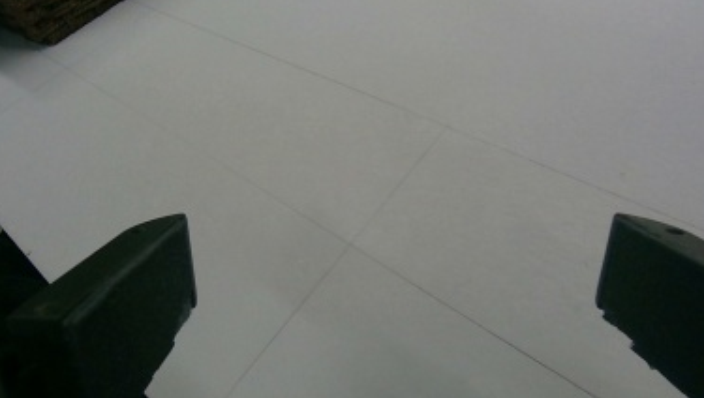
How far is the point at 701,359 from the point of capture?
6.7 centimetres

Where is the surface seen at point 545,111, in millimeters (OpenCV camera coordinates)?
(113, -51, 236)

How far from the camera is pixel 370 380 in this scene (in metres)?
0.168

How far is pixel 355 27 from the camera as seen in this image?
312 mm

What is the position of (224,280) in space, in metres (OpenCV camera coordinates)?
(-0.064, 0.041, 0.205)

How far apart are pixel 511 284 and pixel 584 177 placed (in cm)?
7.4

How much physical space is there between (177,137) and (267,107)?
63 mm

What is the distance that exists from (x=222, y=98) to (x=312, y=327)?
180 mm

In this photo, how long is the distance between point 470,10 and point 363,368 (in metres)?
0.262

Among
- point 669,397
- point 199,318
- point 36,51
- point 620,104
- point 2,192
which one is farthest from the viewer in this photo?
point 36,51

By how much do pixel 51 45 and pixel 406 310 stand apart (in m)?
0.393

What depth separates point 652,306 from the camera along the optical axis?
0.075 m

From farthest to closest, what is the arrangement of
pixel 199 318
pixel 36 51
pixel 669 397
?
pixel 36 51 → pixel 199 318 → pixel 669 397

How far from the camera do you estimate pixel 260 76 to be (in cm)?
29.6

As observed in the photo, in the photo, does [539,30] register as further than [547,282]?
Yes

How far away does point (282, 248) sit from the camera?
21.0cm

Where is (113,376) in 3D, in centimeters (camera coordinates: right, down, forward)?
(-3.6, 2.7, 6.1)

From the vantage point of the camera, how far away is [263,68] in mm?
300

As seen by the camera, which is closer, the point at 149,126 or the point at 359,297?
the point at 359,297

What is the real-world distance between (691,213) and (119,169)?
12.55 inches

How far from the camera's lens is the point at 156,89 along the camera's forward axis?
30.6 cm

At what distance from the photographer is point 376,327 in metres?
0.180

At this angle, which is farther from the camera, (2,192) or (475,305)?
(2,192)
